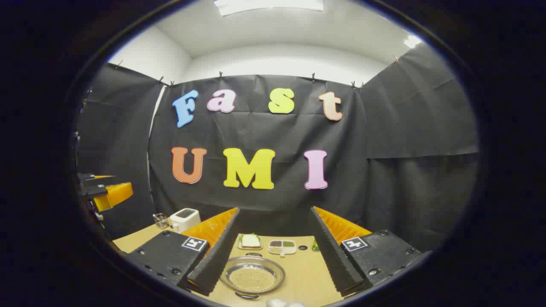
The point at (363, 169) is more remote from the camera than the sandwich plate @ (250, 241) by 27.0 centimetres.
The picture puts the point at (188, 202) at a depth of 86.4 centimetres.
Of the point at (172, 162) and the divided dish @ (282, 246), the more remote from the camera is the point at (172, 162).
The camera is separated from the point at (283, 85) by 101.4 centimetres.
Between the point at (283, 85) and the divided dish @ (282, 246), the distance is 134.0 centimetres.
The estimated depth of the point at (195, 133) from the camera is 93.1 centimetres.
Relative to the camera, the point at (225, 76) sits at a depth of 102.5 centimetres.
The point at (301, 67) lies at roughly 107.0 centimetres from the camera.
